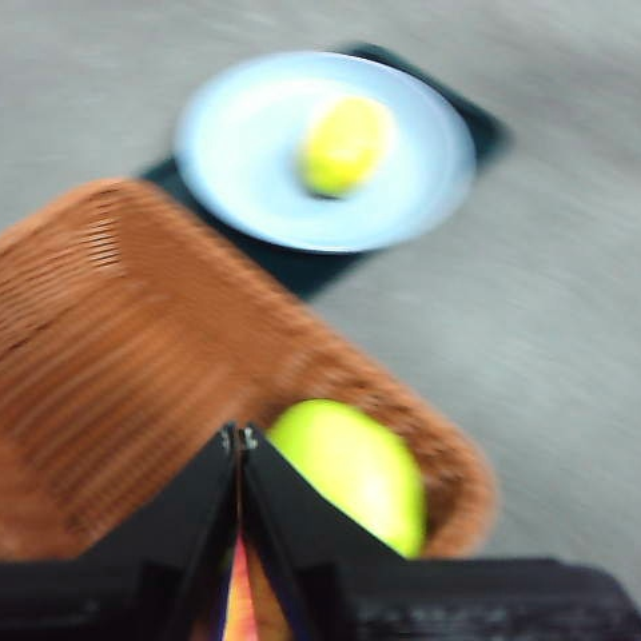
Which is nearest the camera out of the plate at (245, 123) and the brown wicker basket at (55, 374)? Answer: the brown wicker basket
Could a parallel gripper set to 4 cm close around the lemon at (351, 136)? Answer: no
In this picture, how far from the camera is the lemon at (351, 136), in centimetres? Roughly is fine. Answer: roughly 40 cm
